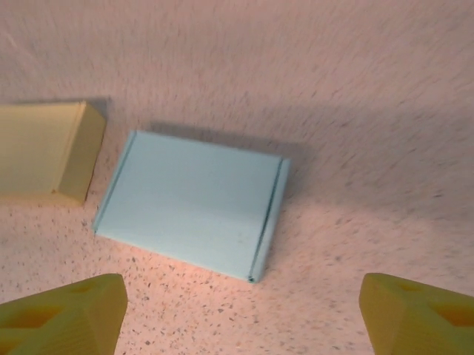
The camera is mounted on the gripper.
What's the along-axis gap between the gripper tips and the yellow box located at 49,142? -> 211 mm
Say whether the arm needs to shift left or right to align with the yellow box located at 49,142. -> Left
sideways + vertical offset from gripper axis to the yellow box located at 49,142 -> Left by 195 mm, then down by 23 mm
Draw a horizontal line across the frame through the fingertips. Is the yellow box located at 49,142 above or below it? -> Above
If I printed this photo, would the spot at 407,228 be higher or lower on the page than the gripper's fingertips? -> Higher
